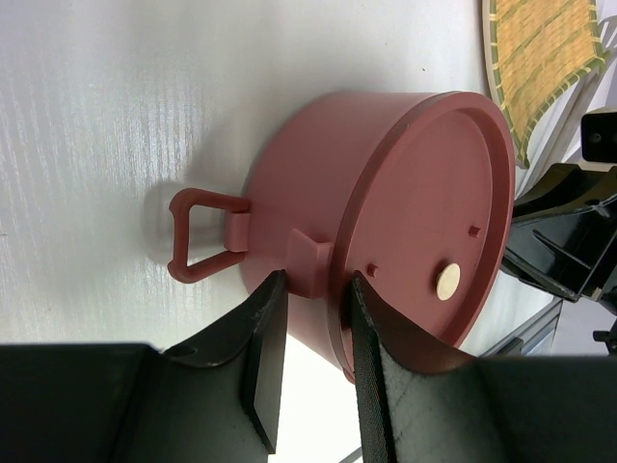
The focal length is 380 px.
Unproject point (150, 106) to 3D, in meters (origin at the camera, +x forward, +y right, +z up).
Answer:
(0.138, -0.060, 0.046)

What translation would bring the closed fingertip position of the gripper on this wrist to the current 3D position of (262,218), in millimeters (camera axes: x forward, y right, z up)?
(9, -22, 25)

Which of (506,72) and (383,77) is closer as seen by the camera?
(383,77)

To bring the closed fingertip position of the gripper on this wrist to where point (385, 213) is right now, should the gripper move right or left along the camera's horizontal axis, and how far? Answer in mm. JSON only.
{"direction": "right", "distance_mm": 28}

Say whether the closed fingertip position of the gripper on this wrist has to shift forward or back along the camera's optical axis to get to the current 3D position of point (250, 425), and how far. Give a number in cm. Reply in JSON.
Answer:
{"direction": "back", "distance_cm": 7.5}

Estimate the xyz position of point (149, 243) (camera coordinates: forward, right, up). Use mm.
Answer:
(151, -66, -5)

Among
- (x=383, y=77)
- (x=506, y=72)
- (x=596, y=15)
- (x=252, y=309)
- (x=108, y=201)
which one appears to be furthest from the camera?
(x=596, y=15)

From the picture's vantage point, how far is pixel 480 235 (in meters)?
0.22

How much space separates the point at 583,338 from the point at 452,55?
65.3cm

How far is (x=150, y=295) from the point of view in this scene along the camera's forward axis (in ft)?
0.52

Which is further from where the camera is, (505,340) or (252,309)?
(505,340)

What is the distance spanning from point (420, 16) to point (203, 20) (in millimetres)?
141

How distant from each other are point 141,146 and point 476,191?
0.543ft

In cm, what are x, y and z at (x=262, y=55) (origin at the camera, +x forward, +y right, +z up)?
(16.2, -2.2, 7.7)

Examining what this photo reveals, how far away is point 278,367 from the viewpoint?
11.6 cm

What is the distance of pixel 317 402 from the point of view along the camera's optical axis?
259 mm

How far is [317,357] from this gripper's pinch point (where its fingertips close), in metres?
0.11

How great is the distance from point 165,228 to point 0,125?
0.06 meters

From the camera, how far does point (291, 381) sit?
23.4cm

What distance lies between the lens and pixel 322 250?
12.6 cm

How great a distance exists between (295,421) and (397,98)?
208 mm

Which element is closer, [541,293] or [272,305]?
[272,305]

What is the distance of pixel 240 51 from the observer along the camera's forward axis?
15.6cm

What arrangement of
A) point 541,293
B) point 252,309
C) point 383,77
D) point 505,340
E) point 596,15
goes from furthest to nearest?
point 541,293
point 505,340
point 596,15
point 383,77
point 252,309

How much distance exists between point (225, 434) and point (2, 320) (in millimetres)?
109

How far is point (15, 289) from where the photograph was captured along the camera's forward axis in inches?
4.92

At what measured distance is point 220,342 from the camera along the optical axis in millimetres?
79
